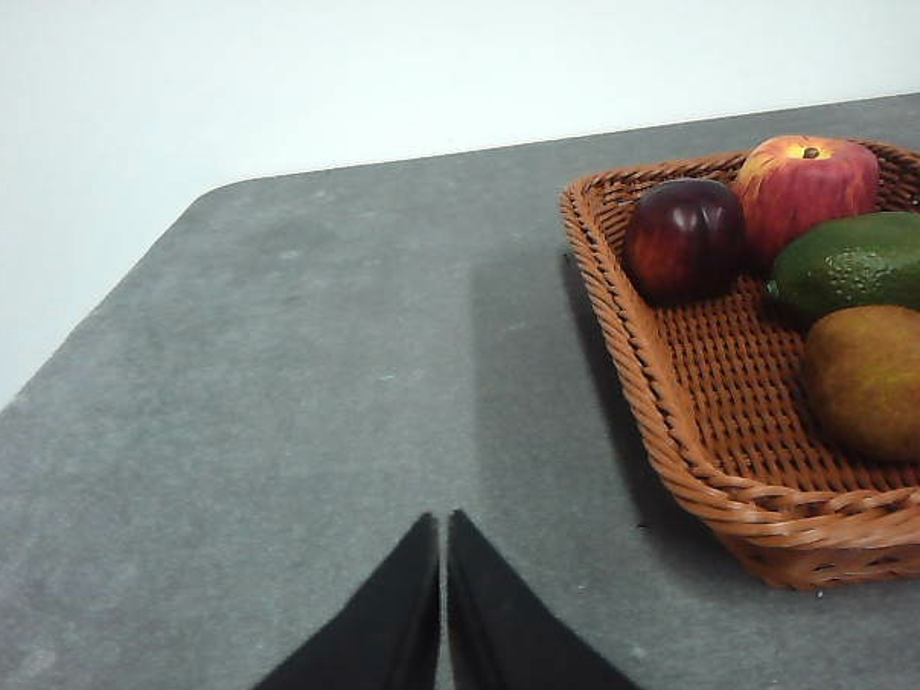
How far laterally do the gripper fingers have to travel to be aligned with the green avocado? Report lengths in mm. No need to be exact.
Estimate: 179 mm to the right.
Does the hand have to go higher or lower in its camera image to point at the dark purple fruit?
Up from the camera's view.
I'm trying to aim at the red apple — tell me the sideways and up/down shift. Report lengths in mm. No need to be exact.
Shift 176 mm to the right and 36 mm up.
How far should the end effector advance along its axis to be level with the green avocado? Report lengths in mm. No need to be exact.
198 mm forward.
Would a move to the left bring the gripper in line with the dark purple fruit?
no
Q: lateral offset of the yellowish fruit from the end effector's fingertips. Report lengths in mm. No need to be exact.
For the yellowish fruit: 149 mm to the right.
